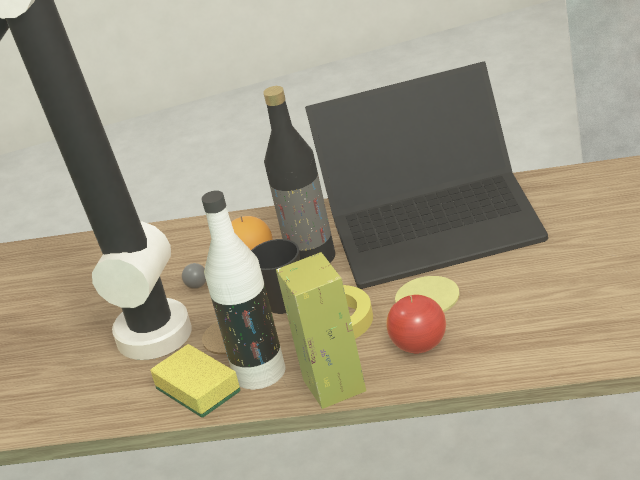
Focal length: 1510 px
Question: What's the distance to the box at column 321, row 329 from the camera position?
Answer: 2.00 m

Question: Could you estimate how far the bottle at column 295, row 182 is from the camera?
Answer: 2.26 m

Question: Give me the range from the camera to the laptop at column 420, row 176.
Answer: 2.45 m

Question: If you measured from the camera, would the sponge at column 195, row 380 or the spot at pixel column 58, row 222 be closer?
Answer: the sponge at column 195, row 380

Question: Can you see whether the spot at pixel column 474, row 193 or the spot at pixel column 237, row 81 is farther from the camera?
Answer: the spot at pixel column 237, row 81

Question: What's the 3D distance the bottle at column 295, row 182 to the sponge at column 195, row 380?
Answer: 0.35 m

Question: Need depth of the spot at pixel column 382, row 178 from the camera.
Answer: 2.44 m

